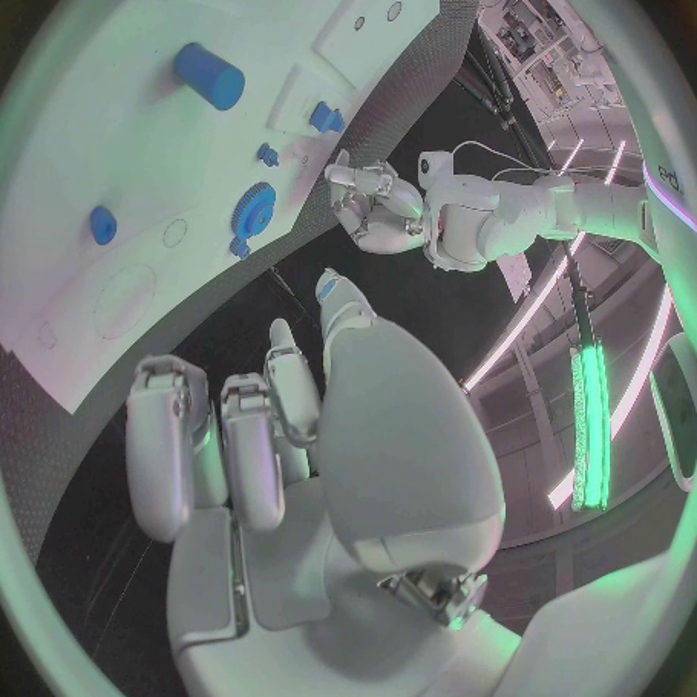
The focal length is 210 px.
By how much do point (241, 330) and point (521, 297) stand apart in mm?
1460

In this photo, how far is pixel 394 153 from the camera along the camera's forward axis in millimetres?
575

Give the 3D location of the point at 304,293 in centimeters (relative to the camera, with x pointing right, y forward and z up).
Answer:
(-19.5, 88.4, 19.5)

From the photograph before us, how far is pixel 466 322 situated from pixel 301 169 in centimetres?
106.4

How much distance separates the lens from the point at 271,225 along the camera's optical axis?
291 millimetres

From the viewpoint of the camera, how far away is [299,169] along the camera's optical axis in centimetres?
23.6

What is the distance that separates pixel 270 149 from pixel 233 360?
0.69 m

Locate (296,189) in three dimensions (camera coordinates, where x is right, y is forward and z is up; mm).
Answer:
(-78, 272, 194)

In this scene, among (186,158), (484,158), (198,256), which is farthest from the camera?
(484,158)

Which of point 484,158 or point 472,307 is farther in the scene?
point 472,307

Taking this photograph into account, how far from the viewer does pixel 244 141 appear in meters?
0.13

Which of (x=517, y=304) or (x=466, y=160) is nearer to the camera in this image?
(x=466, y=160)

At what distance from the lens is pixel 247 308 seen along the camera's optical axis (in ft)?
2.37

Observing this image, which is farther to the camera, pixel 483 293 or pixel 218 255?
pixel 483 293

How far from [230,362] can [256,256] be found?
509 mm

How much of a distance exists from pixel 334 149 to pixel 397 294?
2.517 ft

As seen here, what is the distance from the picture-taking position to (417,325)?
1.04 metres

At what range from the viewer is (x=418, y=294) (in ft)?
3.27

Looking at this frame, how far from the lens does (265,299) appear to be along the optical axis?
76.9 centimetres

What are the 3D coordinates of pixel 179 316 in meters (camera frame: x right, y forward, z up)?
(-0.210, 0.206, 0.033)

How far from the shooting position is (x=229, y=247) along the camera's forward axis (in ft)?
0.72

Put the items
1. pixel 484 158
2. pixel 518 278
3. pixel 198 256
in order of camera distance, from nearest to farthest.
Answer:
pixel 198 256
pixel 484 158
pixel 518 278

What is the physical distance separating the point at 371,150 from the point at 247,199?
38.7 centimetres
